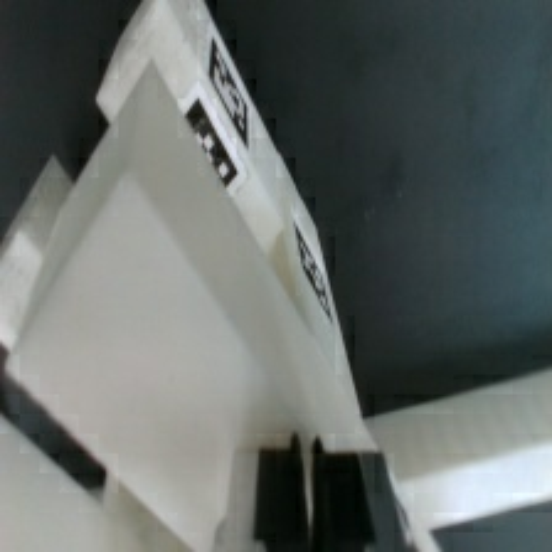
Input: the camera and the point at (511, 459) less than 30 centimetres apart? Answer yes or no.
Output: yes
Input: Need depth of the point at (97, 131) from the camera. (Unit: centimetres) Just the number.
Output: 16.6
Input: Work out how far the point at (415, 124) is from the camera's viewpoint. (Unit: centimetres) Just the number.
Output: 17.1
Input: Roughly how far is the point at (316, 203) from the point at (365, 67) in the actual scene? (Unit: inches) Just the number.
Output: 1.5
